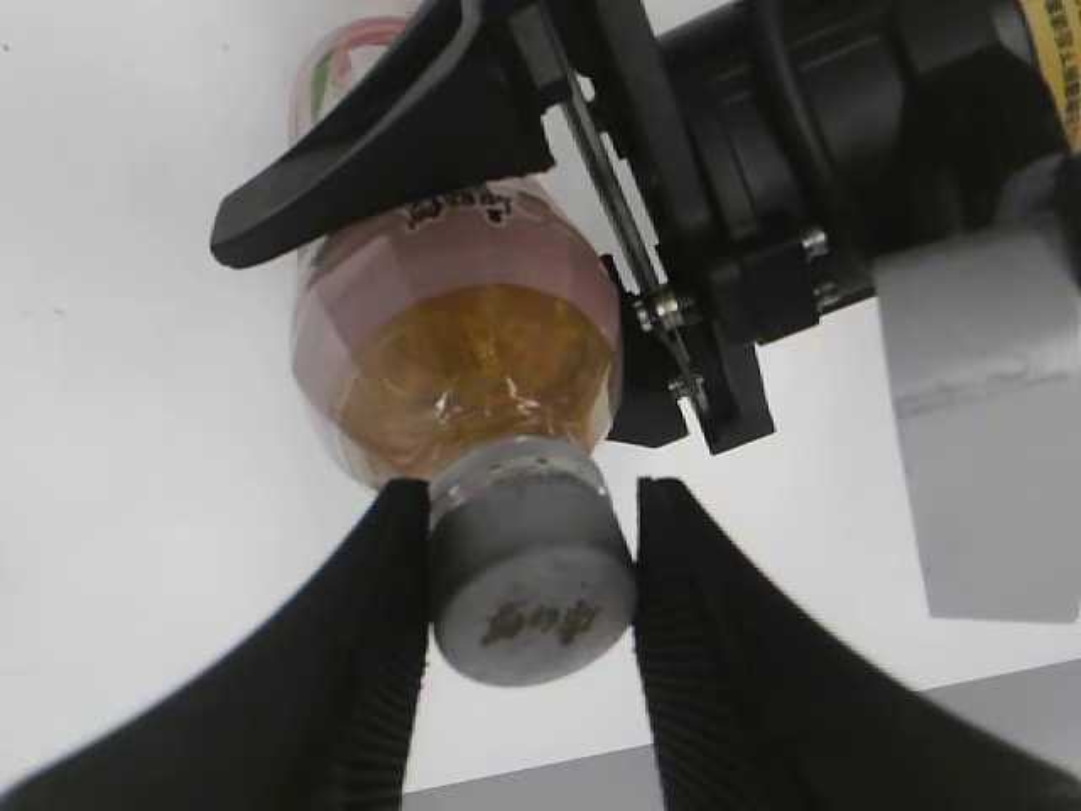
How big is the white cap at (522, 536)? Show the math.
Physical size ≈ 3.5 cm
Opposite edges: (505, 439), (548, 680)
Apparent size = √((548 - 505)² + (680 - 439)²) = 245 px
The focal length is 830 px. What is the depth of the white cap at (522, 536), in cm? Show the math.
Depth = focal length · physical size / apparent size = 830 · 3.5 / 245 = 11.9 cm
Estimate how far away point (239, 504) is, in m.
0.355
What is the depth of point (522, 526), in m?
0.110
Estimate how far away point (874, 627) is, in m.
0.532
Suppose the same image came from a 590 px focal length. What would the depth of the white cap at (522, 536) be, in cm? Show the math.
Depth = focal length · physical size / apparent size = 590 · 3.5 / 245 = 8.4 cm
